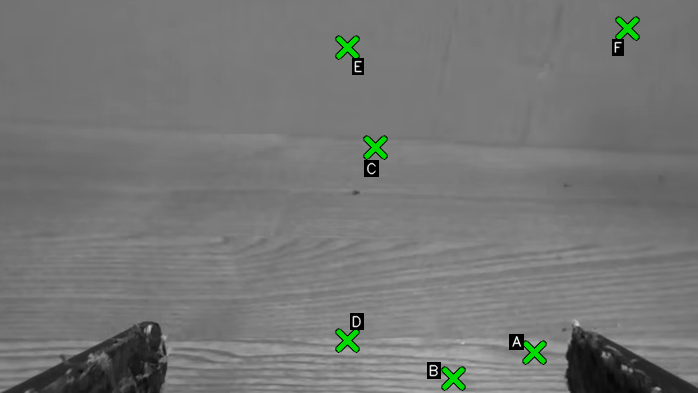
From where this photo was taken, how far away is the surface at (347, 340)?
30.1 centimetres.
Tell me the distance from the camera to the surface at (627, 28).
55.4 centimetres.
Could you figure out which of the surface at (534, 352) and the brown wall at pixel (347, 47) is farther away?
The brown wall at pixel (347, 47).
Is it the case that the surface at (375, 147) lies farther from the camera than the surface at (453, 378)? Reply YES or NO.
YES.
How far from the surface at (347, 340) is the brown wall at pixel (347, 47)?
40.3 centimetres.
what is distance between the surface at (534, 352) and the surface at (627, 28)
50.3 centimetres.
